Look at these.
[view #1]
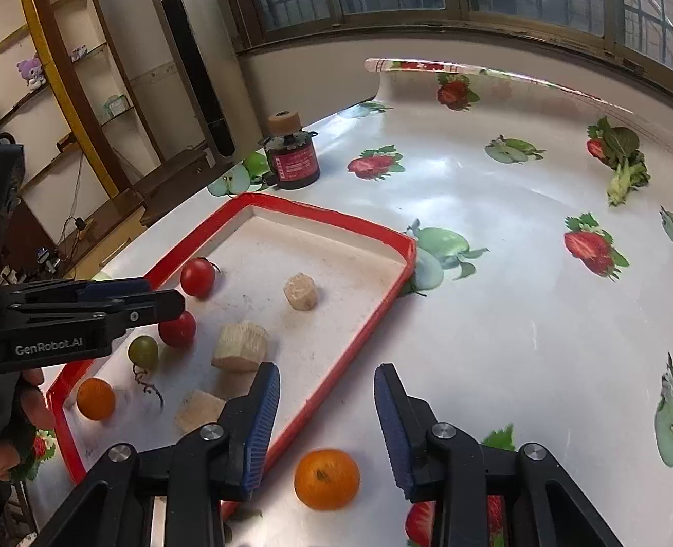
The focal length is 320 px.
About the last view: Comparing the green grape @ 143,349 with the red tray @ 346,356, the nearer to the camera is the red tray.
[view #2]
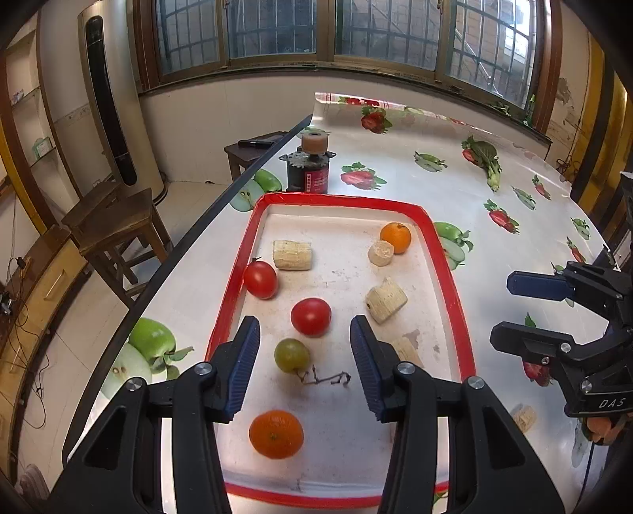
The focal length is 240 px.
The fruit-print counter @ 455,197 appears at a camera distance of 14 inches.
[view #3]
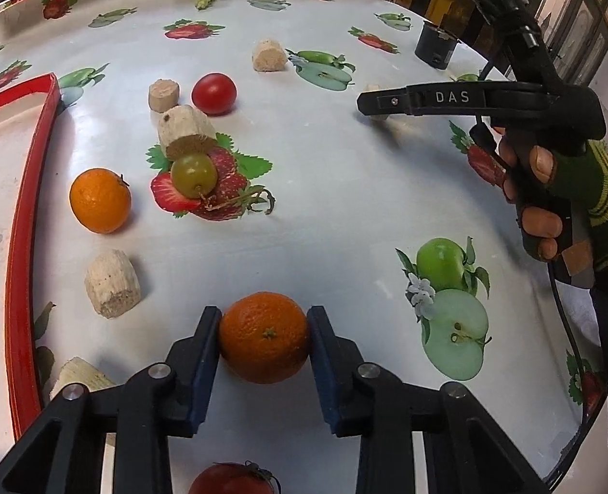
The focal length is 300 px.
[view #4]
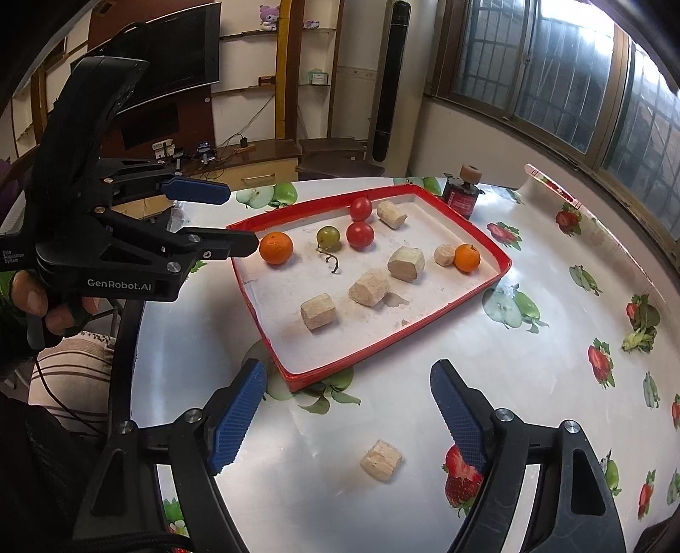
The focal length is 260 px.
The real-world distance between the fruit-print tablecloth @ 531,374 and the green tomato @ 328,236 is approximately 11 inches.
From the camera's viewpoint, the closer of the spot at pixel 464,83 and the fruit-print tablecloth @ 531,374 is the fruit-print tablecloth @ 531,374.
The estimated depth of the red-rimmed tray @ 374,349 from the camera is 8 inches.
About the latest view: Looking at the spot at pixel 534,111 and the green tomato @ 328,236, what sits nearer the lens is the green tomato @ 328,236.
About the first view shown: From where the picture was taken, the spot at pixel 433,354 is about 8 inches away.
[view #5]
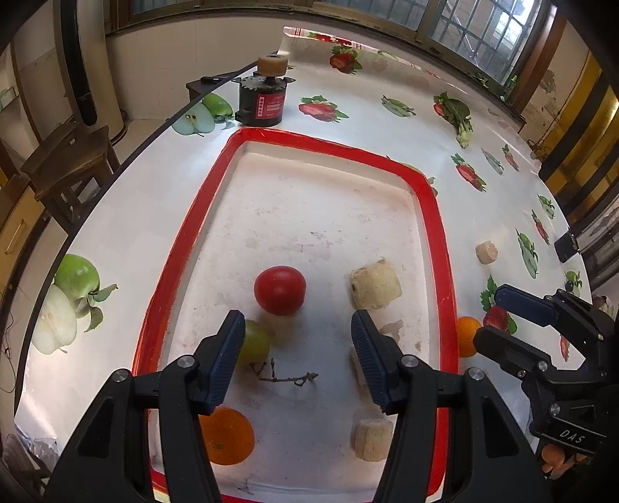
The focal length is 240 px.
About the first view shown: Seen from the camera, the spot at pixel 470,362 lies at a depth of 7 inches.
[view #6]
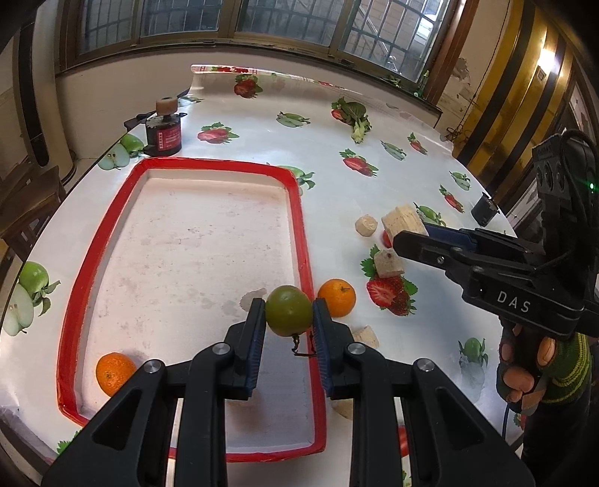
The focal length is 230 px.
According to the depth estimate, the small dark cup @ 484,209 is 16 inches from the camera.
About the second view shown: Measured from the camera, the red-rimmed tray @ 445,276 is 9 inches away.
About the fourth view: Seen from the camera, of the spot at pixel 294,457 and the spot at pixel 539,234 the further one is the spot at pixel 539,234.
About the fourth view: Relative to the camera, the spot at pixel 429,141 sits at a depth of 70 inches.
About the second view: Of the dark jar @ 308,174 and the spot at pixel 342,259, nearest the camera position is the spot at pixel 342,259.
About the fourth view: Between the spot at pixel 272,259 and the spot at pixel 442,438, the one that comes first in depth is the spot at pixel 442,438.
